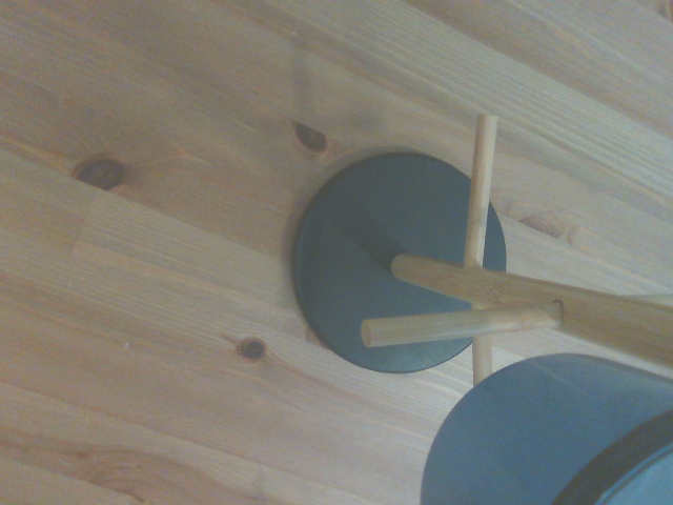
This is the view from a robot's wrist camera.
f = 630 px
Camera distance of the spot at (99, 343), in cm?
42.6 cm
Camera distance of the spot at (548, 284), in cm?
26.0 cm
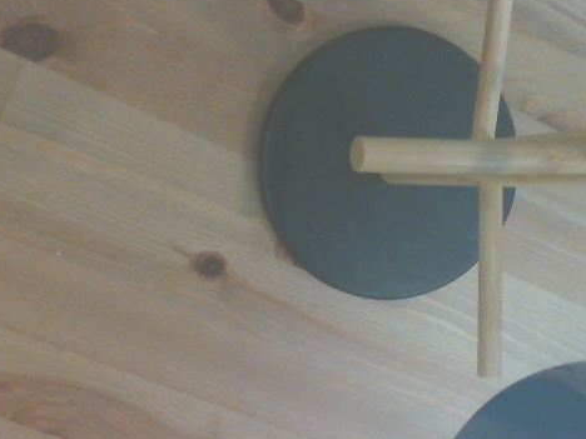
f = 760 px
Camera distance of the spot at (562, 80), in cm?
47.0 cm
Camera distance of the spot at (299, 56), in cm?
44.1 cm
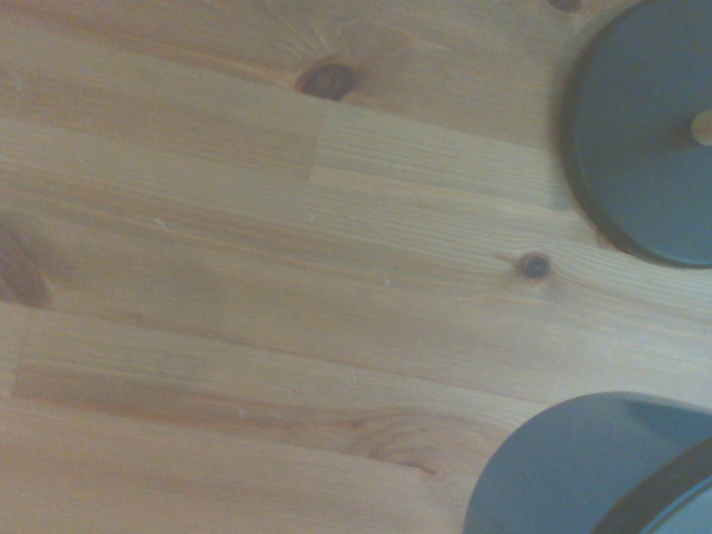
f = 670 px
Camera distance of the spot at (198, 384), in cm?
35.1 cm
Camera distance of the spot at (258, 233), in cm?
35.7 cm
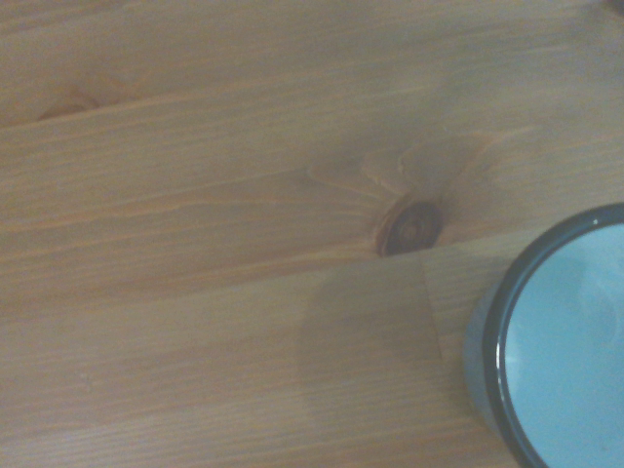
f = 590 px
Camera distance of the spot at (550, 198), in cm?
25.3 cm
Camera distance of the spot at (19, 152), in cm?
27.9 cm
